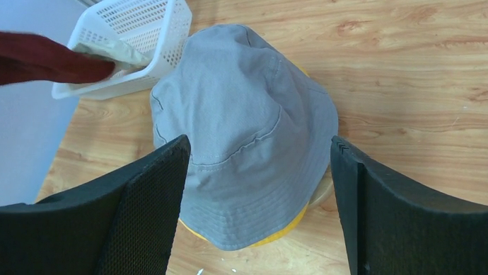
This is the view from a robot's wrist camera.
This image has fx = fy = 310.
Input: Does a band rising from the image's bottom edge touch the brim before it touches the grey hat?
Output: yes
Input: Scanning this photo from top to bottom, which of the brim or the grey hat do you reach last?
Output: the brim
